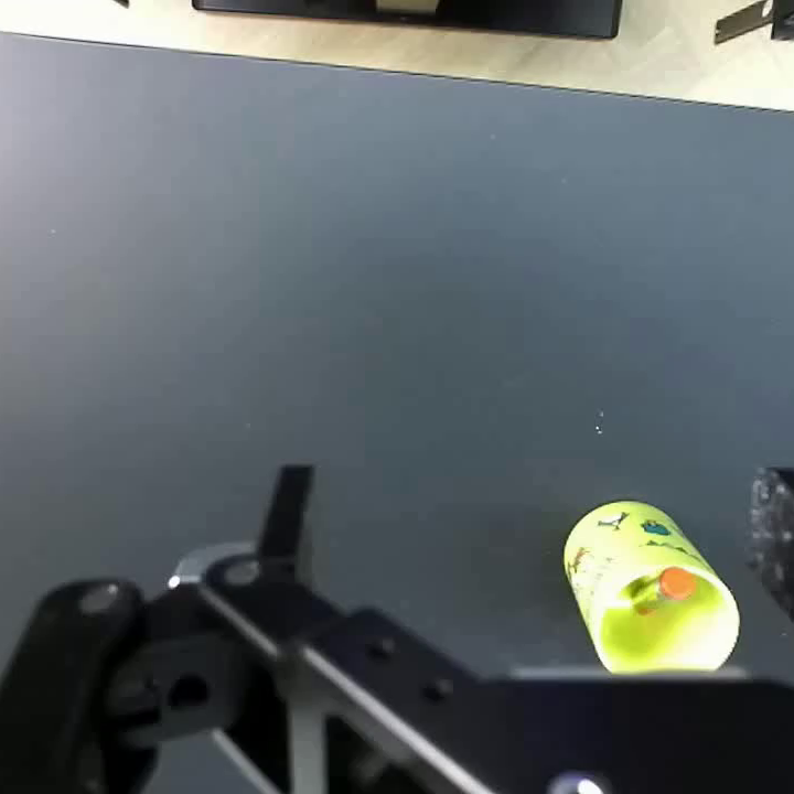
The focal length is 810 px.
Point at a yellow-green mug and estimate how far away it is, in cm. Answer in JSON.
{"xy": [644, 630], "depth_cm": 54.9}
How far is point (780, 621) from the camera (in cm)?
60.1
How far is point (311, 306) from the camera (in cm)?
53.1
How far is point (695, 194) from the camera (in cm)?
51.0
